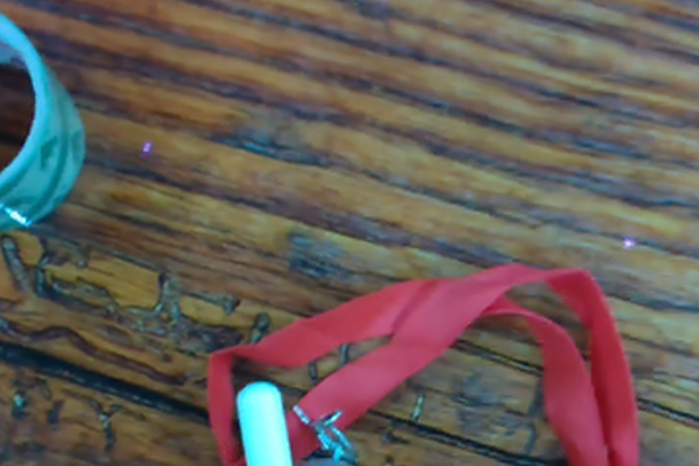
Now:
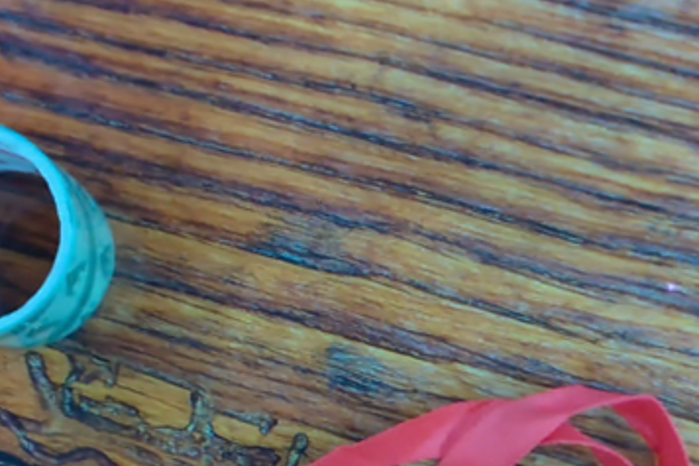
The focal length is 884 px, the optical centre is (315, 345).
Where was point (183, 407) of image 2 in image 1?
[151, 288]
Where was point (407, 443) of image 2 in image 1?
[361, 319]
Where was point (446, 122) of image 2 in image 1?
[401, 21]
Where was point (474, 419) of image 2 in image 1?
[423, 297]
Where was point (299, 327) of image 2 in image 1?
[261, 213]
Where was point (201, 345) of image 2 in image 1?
[168, 229]
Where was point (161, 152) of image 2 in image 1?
[131, 45]
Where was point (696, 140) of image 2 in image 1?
[629, 41]
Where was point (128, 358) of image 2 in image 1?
[99, 242]
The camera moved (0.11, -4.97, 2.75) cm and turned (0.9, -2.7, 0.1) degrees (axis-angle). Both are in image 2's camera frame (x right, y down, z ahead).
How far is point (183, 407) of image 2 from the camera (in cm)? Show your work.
Match in image 1: (151, 288)
Lens distortion: small
Corrected for the turn = (151, 288) rotated by (-0.9, 2.7, -0.1) degrees = (194, 303)
Parallax in y = 303 - 407 = -104 px
Pixels from centre = 303 - 345 = -42 px
Depth = (focal length * move down - pixels from centre * move ahead) / parallax = (884 * (-4.97) - (-42) * 2.75) / (-104) = (-4393.48 - (-115.5)) / (-104) = -4277.98 / (-104) = 41.1 cm
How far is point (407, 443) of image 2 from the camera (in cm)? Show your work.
Match in image 1: (361, 319)
Lens distortion: small
Corrected for the turn = (361, 319) rotated by (-0.9, 2.7, -0.1) degrees = (403, 333)
Parallax in y = 333 - 443 = -110 px
Pixels from centre = 333 - 345 = -12 px
Depth = (focal length * move down - pixels from centre * move ahead) / parallax = (884 * (-4.97) - (-12) * 2.75) / (-110) = (-4393.48 - (-33)) / (-110) = -4360.48 / (-110) = 39.6 cm
